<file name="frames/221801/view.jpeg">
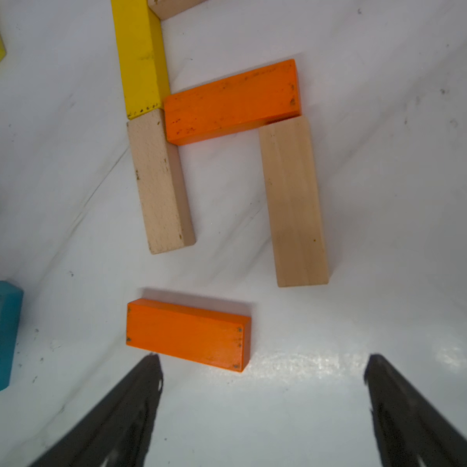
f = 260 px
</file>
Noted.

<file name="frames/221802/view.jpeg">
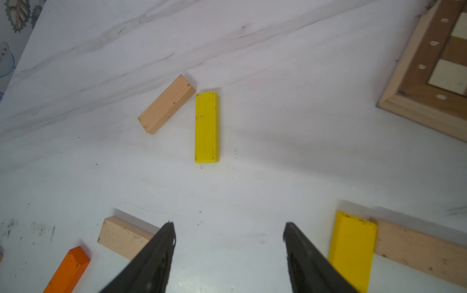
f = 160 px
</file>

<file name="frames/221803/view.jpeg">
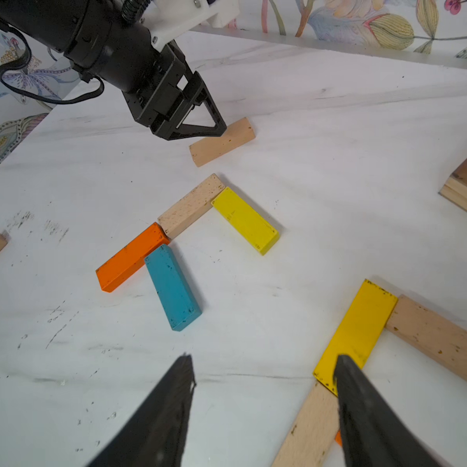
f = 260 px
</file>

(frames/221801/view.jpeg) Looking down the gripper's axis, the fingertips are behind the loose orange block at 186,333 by 5.9 cm.
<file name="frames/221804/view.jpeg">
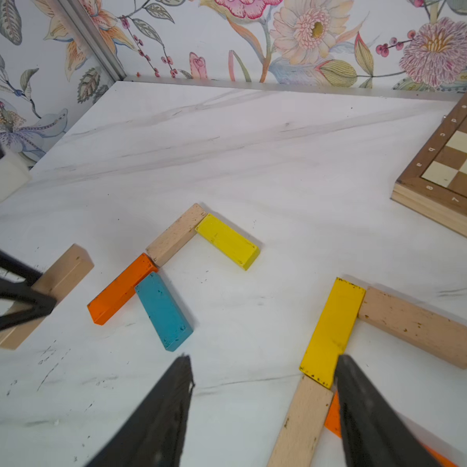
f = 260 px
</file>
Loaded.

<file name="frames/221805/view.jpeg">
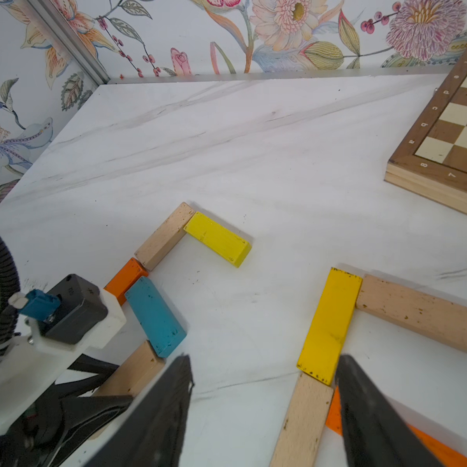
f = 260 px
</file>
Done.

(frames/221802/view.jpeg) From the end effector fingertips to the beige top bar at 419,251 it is 17.8 cm.
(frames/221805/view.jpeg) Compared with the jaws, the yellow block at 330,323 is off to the right.
